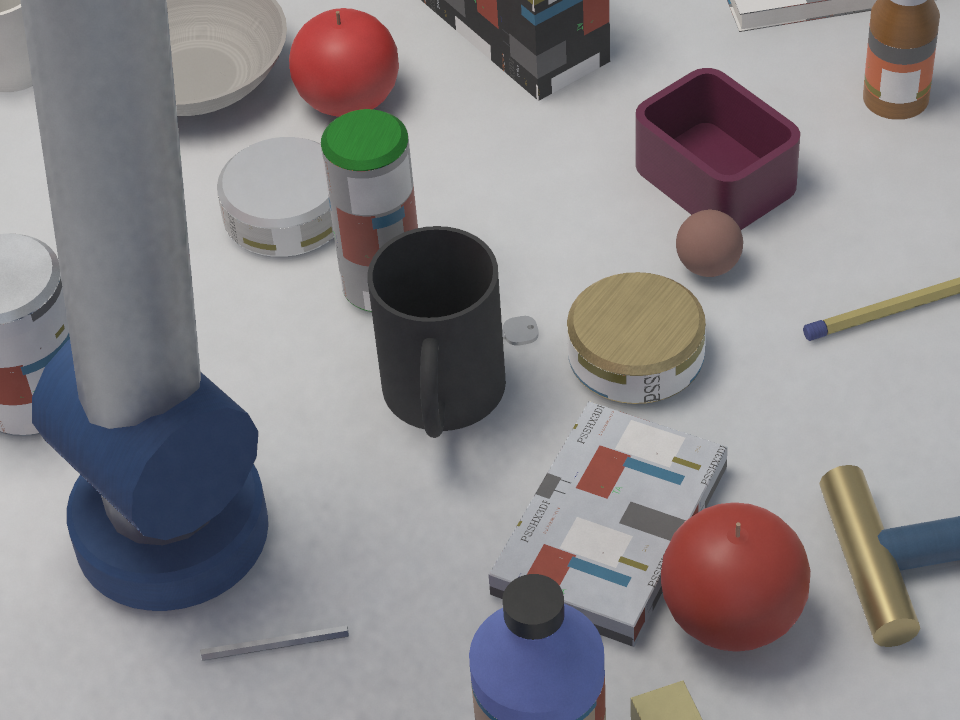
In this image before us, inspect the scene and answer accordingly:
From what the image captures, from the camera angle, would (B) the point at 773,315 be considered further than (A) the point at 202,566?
Yes

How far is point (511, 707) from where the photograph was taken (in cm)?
111.7

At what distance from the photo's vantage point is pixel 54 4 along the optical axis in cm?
102.2

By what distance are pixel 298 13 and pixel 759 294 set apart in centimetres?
42.7

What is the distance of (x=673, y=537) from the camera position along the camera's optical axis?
1.25 m

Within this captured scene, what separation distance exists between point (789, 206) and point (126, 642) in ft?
1.72

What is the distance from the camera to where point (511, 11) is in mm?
1537

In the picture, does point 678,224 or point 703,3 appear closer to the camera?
point 678,224

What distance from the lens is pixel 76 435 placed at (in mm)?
1235

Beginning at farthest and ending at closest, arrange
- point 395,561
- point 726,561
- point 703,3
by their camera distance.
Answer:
1. point 703,3
2. point 395,561
3. point 726,561

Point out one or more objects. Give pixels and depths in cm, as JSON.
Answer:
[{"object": "bottle", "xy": [537, 658], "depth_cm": 110.8}, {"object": "box", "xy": [611, 516], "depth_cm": 130.4}]

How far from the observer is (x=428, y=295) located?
139.7 centimetres

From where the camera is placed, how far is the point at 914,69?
150.6 cm

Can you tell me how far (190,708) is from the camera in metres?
1.26

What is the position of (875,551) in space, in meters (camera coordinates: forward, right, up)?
(1.272, 0.222, -0.108)

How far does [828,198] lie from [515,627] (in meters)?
0.51

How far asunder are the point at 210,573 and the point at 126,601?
54 millimetres

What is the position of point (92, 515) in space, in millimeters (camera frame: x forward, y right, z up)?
(1308, -224, -90)
